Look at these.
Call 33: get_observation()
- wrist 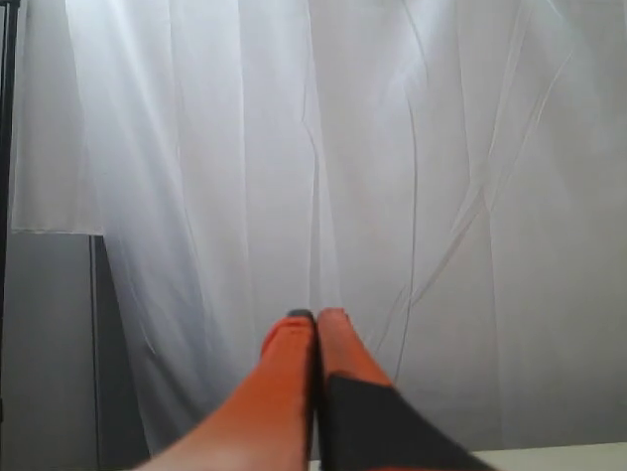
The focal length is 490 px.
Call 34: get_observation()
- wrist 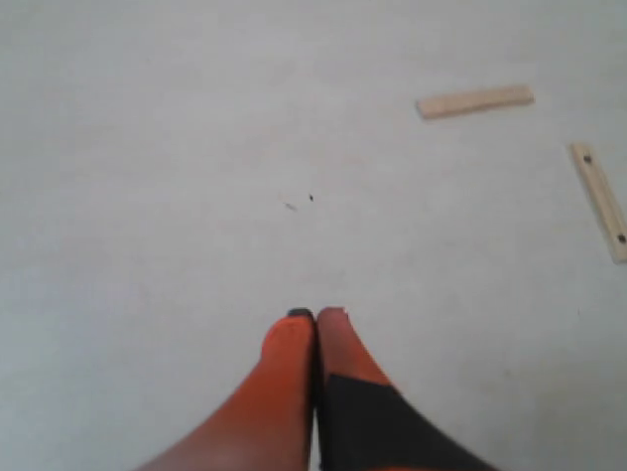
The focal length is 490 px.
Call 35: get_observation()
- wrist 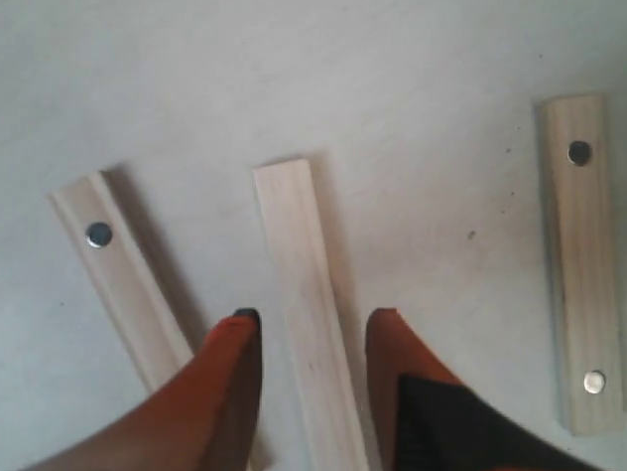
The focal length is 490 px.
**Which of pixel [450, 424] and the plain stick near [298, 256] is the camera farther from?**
the plain stick near [298, 256]

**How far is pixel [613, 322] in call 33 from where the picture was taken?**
84.2 centimeters

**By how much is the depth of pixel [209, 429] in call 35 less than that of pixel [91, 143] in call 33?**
80.3 centimeters

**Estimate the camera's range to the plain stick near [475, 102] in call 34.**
42.4 centimeters

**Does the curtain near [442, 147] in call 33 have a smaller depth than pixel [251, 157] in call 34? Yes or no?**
no

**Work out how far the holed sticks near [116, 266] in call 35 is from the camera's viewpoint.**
15.2 centimeters

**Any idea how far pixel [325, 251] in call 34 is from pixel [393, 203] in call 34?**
6.9 centimeters

